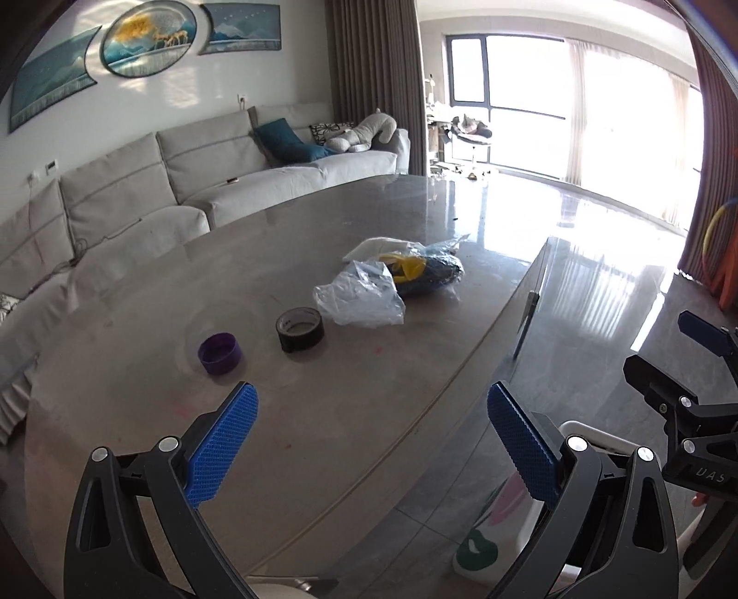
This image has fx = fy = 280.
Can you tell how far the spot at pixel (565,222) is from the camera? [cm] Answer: Roughly 177.2 centimeters.
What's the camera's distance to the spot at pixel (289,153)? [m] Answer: The depth is 1.650 meters.
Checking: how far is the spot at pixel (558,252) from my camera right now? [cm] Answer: Approximately 135.6 centimeters.
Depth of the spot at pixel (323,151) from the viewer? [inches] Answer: The spot at pixel (323,151) sits about 66.1 inches away.
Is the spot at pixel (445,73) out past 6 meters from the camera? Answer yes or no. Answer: No.
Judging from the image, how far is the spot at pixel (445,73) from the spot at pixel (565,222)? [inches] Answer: My estimate is 112.0 inches.
